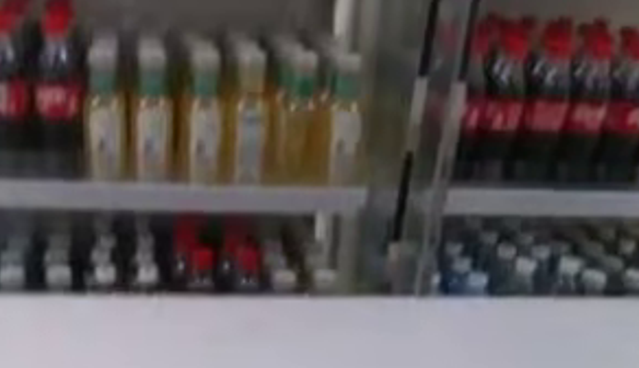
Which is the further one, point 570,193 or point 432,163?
point 570,193

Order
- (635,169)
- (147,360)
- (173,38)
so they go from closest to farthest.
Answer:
(147,360) → (173,38) → (635,169)

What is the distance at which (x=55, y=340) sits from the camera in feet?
1.58

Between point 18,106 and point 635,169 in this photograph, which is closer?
point 18,106

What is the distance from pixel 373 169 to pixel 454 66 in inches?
8.05

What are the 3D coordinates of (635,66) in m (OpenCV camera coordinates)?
(0.485, -0.175, 1.246)

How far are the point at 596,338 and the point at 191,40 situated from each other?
0.76m

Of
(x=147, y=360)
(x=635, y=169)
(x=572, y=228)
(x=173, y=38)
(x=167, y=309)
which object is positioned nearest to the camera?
(x=147, y=360)

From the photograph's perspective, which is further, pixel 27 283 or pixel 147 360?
pixel 27 283

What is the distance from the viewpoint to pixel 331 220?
1428mm

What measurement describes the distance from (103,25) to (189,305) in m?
0.79

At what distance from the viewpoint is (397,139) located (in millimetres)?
1086

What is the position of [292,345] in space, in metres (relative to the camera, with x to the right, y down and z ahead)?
(-0.020, 0.118, 0.524)

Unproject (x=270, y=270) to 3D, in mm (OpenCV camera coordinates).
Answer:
(-84, 145, 1203)

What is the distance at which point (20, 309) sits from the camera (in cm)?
51.4

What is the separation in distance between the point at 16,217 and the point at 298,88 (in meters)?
0.55

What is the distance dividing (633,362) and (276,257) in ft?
2.42

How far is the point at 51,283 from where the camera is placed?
1.06 m

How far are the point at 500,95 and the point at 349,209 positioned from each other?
28.9 cm

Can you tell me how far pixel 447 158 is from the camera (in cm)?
105.1

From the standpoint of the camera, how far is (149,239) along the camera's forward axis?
3.986 ft

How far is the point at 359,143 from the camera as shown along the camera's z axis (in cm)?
115.0

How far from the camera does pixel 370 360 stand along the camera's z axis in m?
0.52
